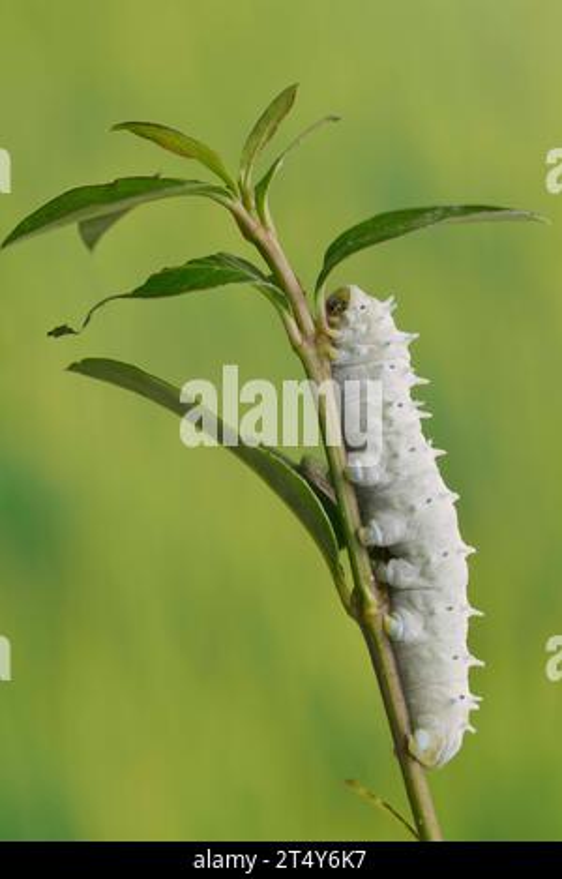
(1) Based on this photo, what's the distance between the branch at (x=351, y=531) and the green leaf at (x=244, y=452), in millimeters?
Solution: roughly 26 mm
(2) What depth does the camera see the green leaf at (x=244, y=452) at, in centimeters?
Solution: roughly 37.3 cm
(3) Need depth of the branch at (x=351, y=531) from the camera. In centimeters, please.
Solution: roughly 36.0 cm
